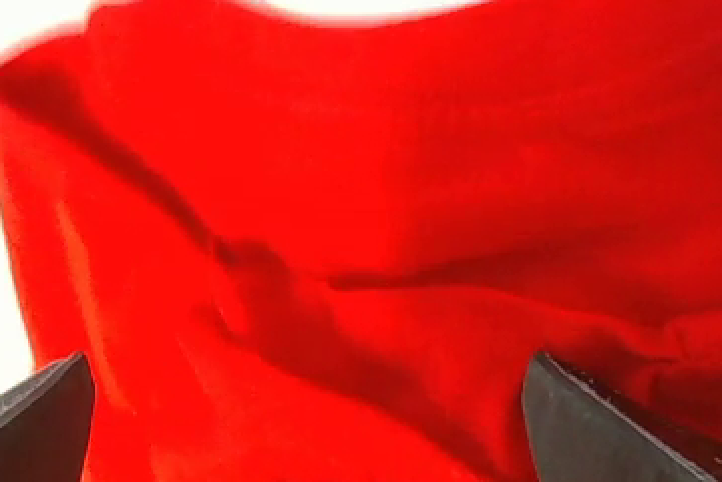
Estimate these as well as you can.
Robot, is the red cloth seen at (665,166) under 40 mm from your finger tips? nope
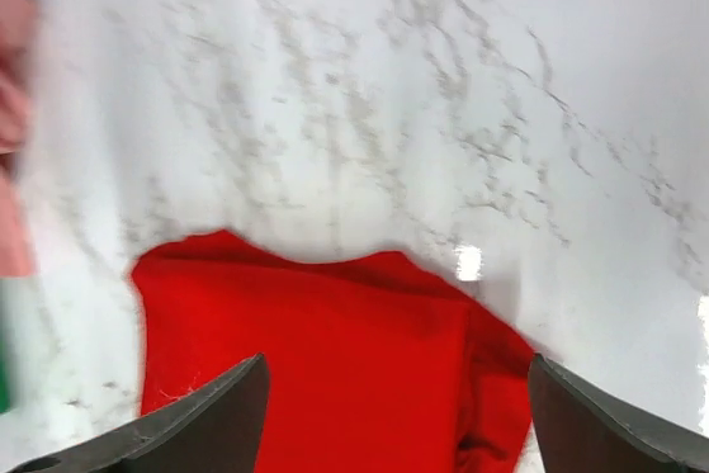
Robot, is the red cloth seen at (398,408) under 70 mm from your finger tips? nope
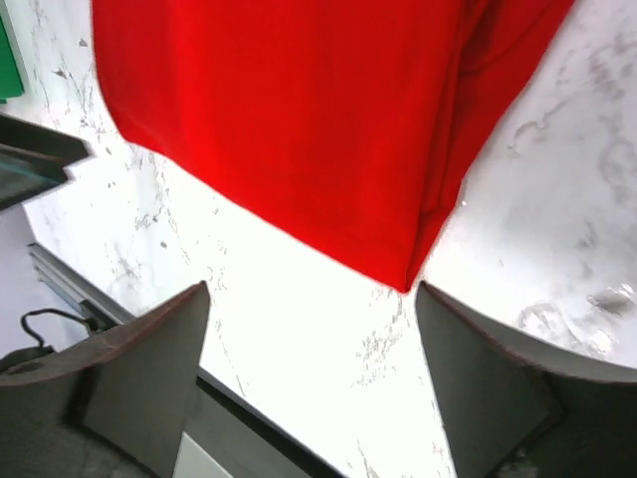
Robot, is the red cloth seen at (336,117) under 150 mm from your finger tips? yep
